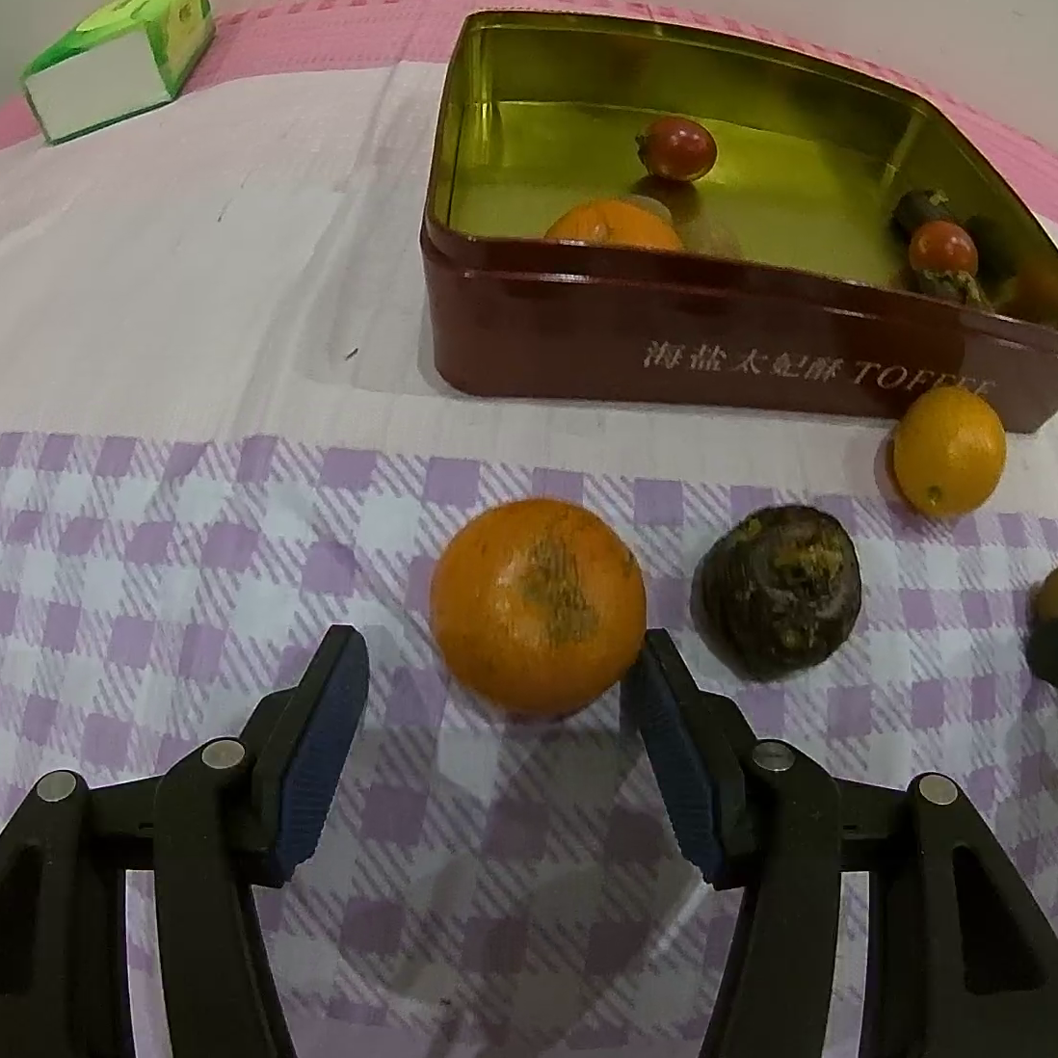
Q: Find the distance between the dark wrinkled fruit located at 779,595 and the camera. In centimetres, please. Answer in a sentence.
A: It's 11.1 centimetres away.
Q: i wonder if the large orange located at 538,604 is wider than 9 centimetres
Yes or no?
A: no
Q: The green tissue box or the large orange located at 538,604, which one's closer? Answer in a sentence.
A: Pretty sure it's the large orange.
